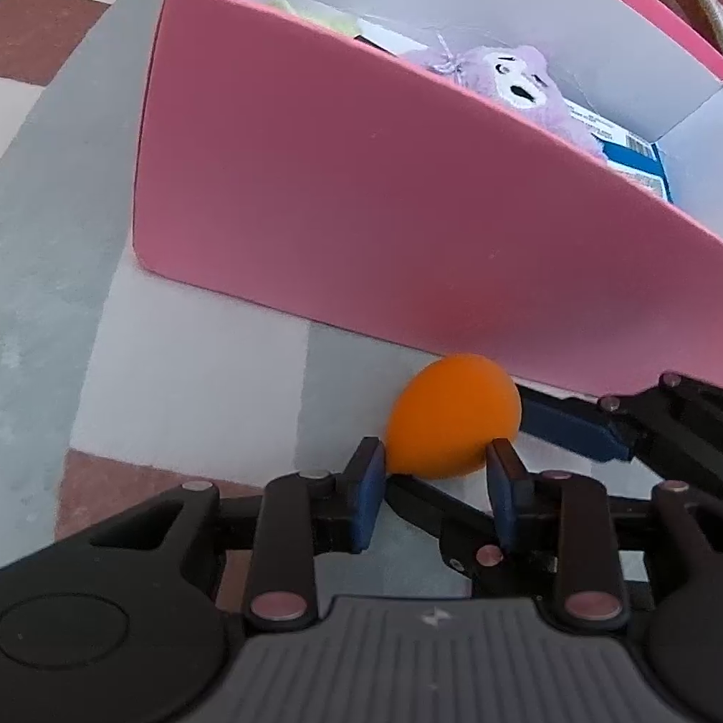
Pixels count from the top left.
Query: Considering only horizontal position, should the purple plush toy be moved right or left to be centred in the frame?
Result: Left
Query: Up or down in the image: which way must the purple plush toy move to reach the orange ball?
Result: Down
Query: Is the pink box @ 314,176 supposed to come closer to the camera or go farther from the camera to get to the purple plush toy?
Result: Farther
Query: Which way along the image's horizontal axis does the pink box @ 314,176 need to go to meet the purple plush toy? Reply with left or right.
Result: Right
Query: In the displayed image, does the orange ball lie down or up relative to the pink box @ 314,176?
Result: Down
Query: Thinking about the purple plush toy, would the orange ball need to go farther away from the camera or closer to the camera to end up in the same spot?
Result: Farther
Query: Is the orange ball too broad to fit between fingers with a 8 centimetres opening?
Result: No
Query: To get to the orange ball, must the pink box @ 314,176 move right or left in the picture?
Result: Right
